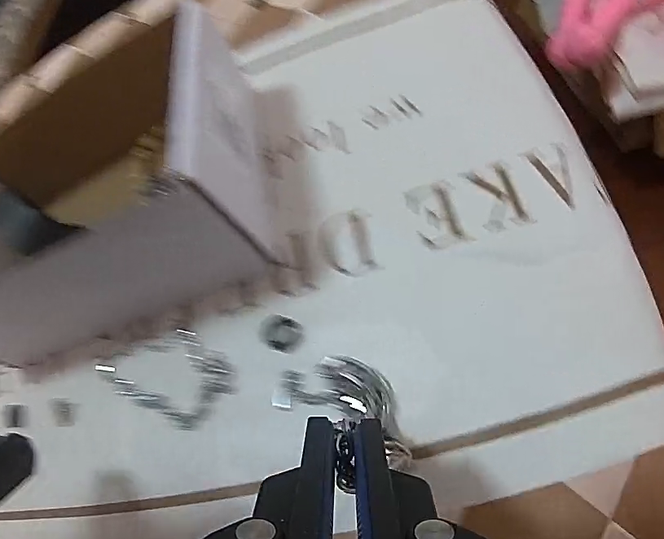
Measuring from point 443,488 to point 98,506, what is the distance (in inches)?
6.17

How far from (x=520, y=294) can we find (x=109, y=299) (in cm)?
17.1

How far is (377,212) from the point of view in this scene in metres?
0.209

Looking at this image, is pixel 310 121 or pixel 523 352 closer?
pixel 523 352

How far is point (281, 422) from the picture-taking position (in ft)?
0.607

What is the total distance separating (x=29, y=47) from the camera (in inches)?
27.66

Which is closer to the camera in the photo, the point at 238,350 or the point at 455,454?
the point at 455,454

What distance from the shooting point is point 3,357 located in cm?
23.4

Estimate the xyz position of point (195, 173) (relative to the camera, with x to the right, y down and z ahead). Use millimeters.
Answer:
(-44, -32, 159)

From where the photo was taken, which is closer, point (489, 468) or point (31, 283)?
point (489, 468)

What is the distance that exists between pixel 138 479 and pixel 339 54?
9.35 inches

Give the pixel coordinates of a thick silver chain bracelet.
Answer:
[359,383]

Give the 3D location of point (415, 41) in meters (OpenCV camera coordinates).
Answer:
(0.043, -0.122, 0.246)

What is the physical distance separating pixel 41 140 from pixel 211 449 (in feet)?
0.675

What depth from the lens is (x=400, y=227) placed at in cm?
20.3

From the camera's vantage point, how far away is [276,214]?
8.93 inches

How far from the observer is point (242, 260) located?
0.203 metres

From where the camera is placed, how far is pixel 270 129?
0.826 feet
